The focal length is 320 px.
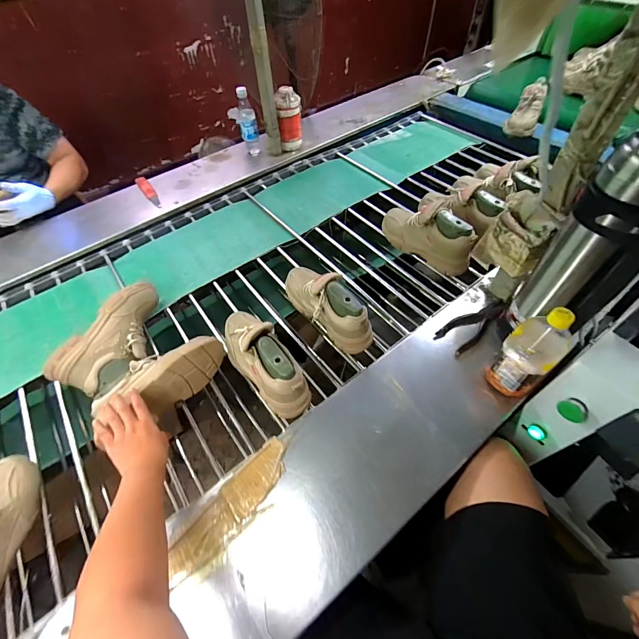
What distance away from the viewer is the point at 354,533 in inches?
20.02

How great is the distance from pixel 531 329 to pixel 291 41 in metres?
1.690

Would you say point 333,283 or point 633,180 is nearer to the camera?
point 633,180

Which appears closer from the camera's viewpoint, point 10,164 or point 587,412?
point 587,412

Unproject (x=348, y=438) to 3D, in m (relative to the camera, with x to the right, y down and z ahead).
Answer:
(0.053, 0.216, 0.587)

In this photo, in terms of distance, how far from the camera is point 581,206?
47.2cm

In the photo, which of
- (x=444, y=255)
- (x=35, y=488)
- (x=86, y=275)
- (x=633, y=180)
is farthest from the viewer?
(x=86, y=275)

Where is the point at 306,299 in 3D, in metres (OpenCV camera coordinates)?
(-0.032, -0.049, 0.779)

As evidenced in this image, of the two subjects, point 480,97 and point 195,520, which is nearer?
point 195,520

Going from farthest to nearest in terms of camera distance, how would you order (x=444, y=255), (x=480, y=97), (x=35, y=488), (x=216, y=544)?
(x=480, y=97) → (x=444, y=255) → (x=35, y=488) → (x=216, y=544)

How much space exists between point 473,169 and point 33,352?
156.7cm

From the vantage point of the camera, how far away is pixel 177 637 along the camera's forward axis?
0.297 meters

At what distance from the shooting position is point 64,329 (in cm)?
86.2

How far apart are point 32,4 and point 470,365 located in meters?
2.897

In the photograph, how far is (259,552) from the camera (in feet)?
1.652

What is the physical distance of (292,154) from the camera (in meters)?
1.312

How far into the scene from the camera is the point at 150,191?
3.870 ft

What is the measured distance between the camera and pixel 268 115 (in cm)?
118.8

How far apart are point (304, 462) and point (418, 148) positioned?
4.410 feet

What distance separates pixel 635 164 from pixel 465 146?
110.7 centimetres

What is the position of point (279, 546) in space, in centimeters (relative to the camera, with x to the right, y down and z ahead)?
(-6.3, 35.6, 50.8)

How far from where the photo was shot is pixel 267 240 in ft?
3.356

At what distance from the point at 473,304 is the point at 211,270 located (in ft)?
2.321
